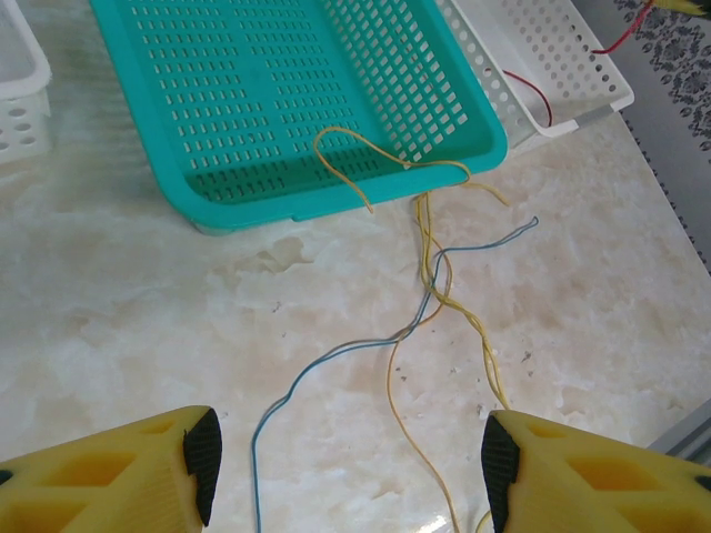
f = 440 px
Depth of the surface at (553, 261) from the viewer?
47.5 cm or so.

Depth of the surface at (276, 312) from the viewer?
32.9 cm or so.

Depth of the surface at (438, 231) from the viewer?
42.2 cm or so.

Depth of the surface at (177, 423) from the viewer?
8.2 cm or so.

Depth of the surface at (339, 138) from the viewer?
40.7 cm or so.

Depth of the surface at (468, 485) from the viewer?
34.3 cm or so.

